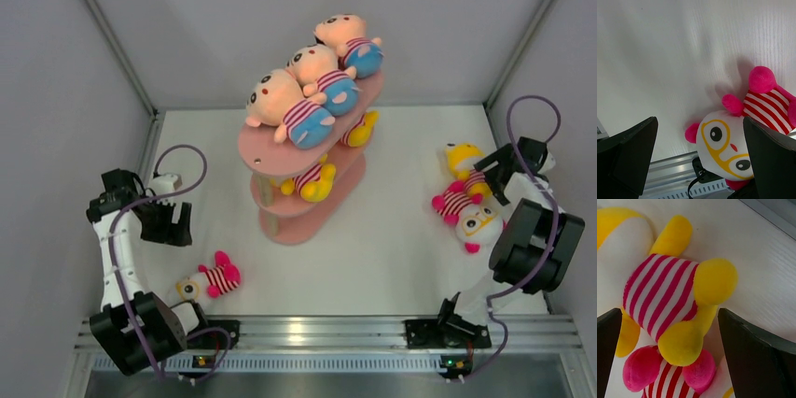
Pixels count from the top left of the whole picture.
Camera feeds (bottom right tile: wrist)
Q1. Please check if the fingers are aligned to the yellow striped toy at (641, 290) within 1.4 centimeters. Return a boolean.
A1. false

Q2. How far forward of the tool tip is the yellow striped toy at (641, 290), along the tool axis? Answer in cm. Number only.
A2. 1.7

